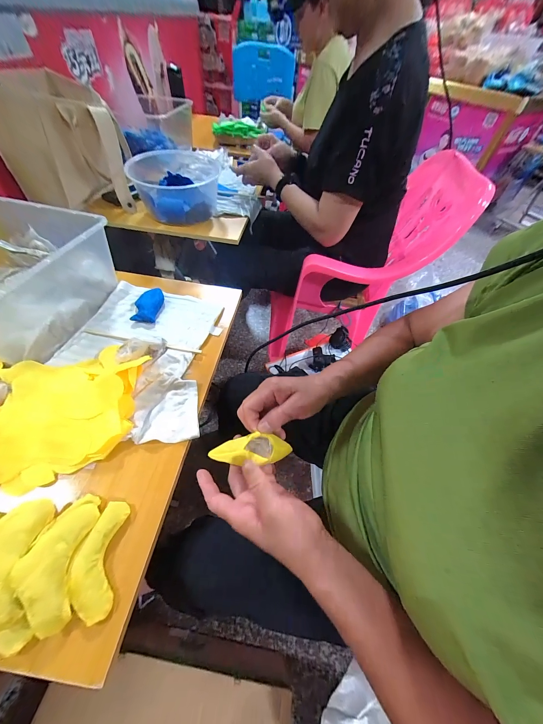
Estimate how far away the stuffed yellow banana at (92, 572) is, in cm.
28.3
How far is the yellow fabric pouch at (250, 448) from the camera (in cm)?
29.9
